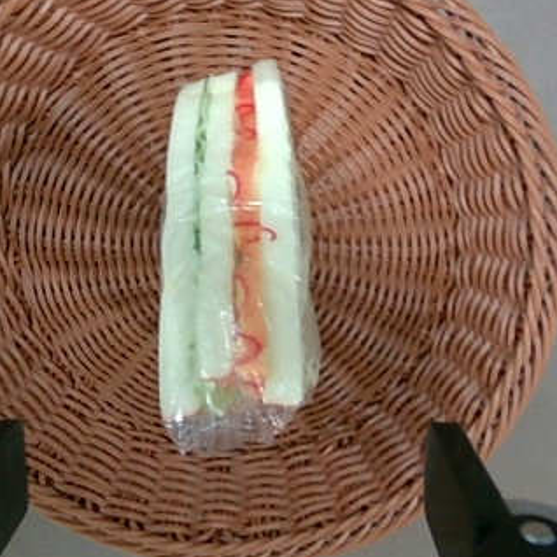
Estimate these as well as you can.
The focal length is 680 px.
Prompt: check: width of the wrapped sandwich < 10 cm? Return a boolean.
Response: true

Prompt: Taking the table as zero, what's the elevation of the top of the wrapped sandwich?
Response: 12.9 cm

